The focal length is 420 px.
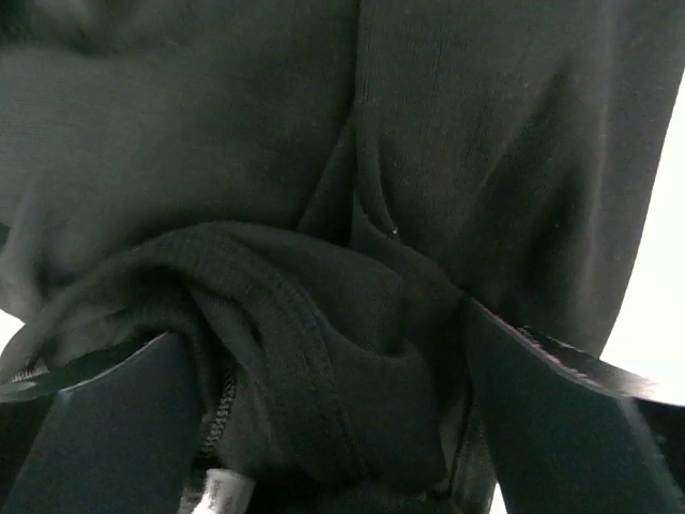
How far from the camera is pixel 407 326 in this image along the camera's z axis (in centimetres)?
11.6

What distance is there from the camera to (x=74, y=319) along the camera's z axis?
4.40 inches

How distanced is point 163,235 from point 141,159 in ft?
0.068

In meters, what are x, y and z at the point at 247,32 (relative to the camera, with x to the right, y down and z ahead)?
(-0.023, -0.055, 0.099)

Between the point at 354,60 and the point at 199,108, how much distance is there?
0.040 m

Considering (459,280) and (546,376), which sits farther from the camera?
(459,280)

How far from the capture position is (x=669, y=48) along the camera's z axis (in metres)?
0.101

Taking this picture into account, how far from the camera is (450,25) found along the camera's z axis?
9.1 cm

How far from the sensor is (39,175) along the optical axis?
11.4cm

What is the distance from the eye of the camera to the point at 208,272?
0.101 metres

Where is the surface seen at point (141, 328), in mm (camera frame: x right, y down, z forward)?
(-51, 16, 104)

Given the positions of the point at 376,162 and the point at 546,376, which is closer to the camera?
the point at 546,376

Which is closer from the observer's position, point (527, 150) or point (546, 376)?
point (546, 376)

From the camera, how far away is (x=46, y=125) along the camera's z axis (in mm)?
110

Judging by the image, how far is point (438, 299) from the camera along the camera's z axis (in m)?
0.118

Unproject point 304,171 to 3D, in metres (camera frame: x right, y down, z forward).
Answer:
(-0.010, -0.024, 0.109)

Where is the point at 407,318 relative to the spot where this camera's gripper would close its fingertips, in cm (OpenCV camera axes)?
(1.9, -0.2, -3.4)

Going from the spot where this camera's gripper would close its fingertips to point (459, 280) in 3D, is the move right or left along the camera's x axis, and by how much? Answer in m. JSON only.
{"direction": "right", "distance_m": 0.035}

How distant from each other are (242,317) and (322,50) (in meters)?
0.067

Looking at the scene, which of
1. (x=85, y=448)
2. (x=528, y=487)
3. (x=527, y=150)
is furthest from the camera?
(x=527, y=150)

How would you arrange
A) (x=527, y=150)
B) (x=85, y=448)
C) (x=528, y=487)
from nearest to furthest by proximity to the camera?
(x=85, y=448) → (x=528, y=487) → (x=527, y=150)

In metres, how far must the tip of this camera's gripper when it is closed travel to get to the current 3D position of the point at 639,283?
0.111

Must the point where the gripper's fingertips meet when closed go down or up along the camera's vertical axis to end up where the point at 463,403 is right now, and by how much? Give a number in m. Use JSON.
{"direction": "down", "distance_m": 0.024}

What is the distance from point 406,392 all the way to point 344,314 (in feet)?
0.080

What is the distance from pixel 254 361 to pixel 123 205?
5.7 cm

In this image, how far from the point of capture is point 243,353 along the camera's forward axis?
97 millimetres

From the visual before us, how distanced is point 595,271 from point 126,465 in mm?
125
